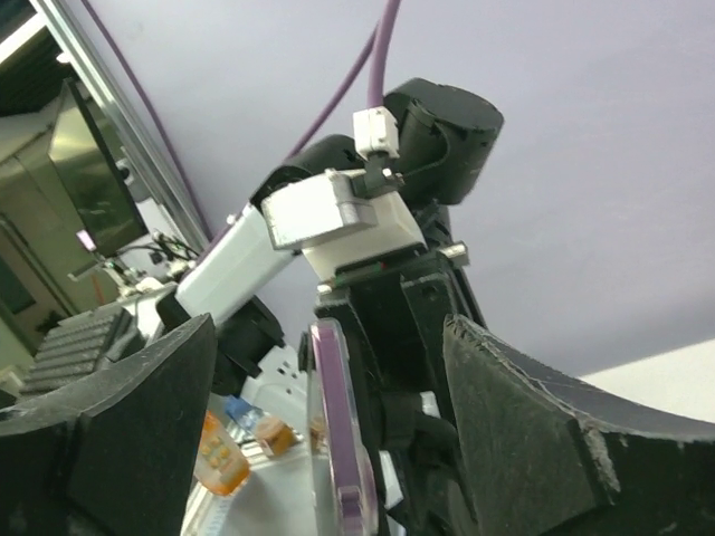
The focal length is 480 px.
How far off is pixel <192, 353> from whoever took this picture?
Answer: Around 121 millimeters
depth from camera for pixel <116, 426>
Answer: Around 79 millimeters
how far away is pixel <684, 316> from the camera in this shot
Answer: Around 714 millimeters
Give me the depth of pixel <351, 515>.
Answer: Around 142 millimeters
